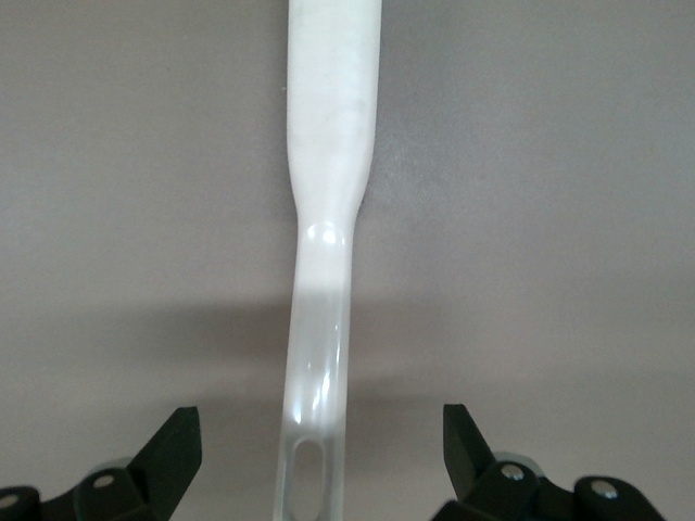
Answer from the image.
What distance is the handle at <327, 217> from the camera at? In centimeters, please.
Approx. 17.7 centimeters
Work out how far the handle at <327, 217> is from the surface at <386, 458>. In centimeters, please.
Approx. 14.0 centimeters
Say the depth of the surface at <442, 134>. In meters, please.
Approx. 0.222 meters
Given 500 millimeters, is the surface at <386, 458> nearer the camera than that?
Yes
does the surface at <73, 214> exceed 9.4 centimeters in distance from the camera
Yes
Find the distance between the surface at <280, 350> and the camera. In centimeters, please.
Approx. 22.5 centimeters
